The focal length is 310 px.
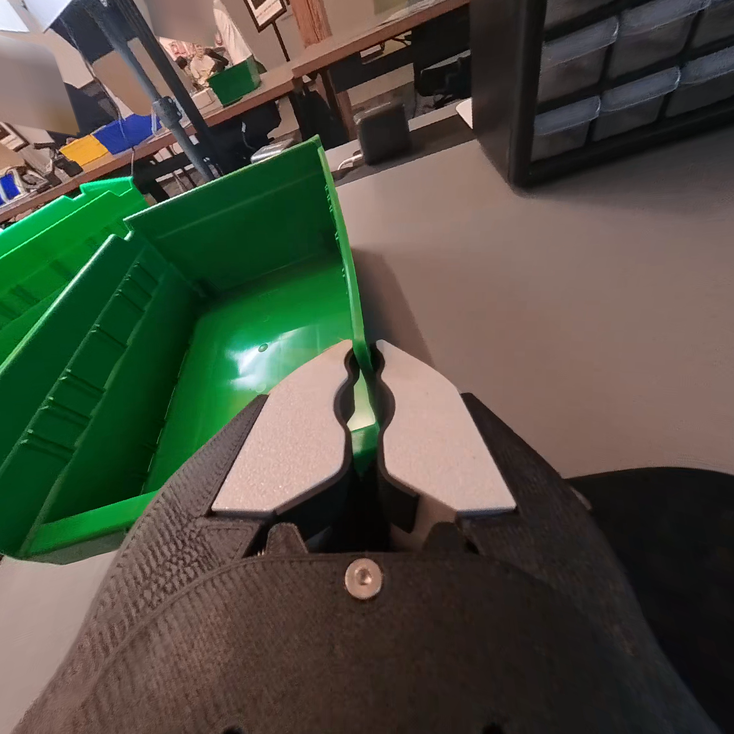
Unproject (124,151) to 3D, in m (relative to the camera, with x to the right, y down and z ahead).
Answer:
(-1.243, -1.106, 1.581)

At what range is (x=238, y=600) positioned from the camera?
0.155 ft

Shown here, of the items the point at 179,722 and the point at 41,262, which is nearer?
the point at 179,722

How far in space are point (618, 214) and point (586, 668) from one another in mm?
325

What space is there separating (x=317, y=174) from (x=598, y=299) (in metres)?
0.266

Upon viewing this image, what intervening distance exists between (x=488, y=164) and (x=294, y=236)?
0.252 m

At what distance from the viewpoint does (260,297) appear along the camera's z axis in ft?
1.094

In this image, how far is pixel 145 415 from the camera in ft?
0.800

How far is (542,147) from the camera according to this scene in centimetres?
29.6

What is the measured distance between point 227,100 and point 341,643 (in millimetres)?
2072

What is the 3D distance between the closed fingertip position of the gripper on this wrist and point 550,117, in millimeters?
299

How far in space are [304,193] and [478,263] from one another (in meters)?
0.186

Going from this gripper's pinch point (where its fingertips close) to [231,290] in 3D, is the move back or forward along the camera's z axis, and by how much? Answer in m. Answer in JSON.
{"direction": "forward", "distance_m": 0.217}

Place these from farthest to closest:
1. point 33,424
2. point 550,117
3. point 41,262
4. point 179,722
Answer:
point 41,262 → point 550,117 → point 33,424 → point 179,722

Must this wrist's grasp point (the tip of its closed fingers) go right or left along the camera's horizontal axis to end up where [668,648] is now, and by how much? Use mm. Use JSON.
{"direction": "right", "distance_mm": 99}

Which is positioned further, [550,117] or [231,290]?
[231,290]

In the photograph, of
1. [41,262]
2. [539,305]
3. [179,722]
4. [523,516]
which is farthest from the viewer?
[41,262]

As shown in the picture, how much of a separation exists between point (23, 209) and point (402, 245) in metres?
2.436

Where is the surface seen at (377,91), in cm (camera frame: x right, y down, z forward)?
(12.0, -313.2, 350.1)

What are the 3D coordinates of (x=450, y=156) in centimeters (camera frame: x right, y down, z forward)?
(11.3, -28.6, 41.9)

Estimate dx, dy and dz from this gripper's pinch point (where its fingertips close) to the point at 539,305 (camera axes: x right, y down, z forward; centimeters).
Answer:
(12.6, -3.5, 8.0)

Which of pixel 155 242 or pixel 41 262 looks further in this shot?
pixel 41 262

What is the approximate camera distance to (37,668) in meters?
0.172

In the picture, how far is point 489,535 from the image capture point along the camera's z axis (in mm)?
59

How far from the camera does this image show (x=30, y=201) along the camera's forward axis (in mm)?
1627

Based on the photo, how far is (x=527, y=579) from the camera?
0.161ft

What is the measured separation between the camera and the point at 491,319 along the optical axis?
0.750 ft
